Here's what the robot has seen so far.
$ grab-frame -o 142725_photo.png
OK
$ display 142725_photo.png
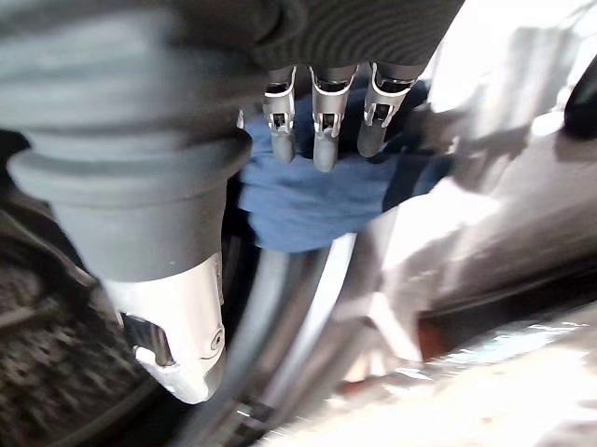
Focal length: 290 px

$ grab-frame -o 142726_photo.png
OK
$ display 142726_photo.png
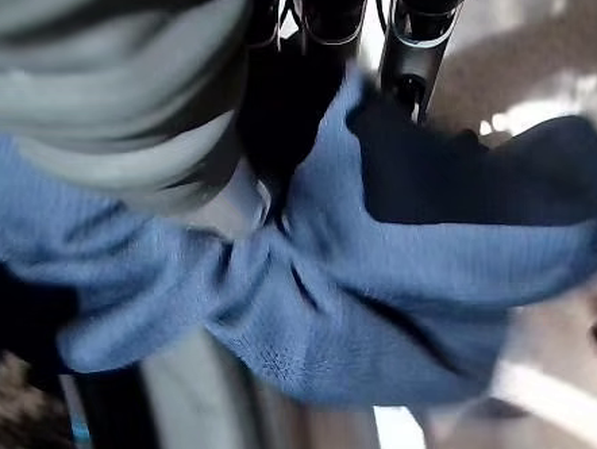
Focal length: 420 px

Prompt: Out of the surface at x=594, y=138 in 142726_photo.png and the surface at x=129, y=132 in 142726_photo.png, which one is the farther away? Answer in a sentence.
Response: Between the surface at x=594, y=138 in 142726_photo.png and the surface at x=129, y=132 in 142726_photo.png, the object deeper in the scene is the surface at x=594, y=138 in 142726_photo.png.

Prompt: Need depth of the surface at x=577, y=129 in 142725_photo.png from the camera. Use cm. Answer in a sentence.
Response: The range from the camera to the surface at x=577, y=129 in 142725_photo.png is 38.3 cm.

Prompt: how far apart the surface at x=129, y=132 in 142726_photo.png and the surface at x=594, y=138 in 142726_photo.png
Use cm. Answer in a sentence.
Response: A straight line from the surface at x=129, y=132 in 142726_photo.png to the surface at x=594, y=138 in 142726_photo.png would be 10.5 cm long.

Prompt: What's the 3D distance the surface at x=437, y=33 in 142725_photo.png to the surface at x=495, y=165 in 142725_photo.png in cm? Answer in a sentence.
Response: The segment joining the surface at x=437, y=33 in 142725_photo.png and the surface at x=495, y=165 in 142725_photo.png has a length of 47.3 cm.

